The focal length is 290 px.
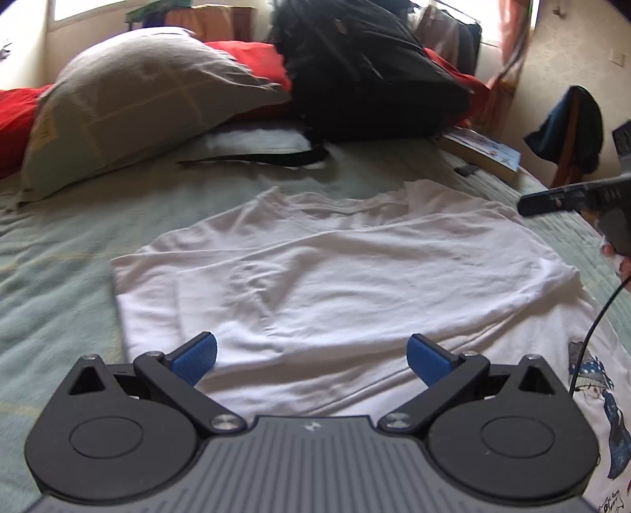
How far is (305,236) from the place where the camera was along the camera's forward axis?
0.254m

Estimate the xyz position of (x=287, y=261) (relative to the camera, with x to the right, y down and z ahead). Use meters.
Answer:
(-0.019, -0.004, 0.222)

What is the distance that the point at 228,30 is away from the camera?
1094mm

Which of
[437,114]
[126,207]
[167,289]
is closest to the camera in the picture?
[167,289]

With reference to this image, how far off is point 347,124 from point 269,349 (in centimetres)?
37.5

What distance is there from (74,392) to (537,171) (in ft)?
6.013

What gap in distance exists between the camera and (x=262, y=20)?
128.1cm

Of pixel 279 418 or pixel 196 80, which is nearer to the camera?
pixel 279 418

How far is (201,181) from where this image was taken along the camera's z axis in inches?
12.62

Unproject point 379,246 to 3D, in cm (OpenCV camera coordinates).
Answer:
(5.7, -1.7, 24.6)

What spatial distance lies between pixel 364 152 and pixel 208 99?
255mm

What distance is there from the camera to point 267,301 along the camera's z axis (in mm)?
192

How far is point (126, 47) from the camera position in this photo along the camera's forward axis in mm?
339

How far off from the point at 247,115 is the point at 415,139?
1.102 ft

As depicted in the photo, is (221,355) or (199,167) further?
(199,167)

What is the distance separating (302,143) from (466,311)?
1.159ft

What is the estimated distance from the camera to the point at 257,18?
4.020 ft

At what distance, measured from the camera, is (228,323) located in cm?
17.5

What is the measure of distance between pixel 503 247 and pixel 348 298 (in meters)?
0.204

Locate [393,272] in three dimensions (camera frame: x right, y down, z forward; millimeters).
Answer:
(63, 5, 226)

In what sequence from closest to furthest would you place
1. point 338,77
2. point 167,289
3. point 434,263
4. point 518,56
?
1. point 167,289
2. point 434,263
3. point 338,77
4. point 518,56

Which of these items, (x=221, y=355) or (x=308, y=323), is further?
(x=308, y=323)

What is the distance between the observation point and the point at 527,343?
0.185m
